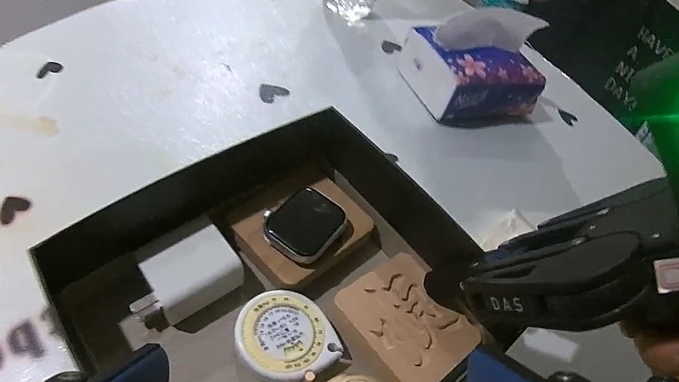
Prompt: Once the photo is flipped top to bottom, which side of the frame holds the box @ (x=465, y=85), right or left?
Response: Right

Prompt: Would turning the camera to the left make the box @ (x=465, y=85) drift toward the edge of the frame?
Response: Yes

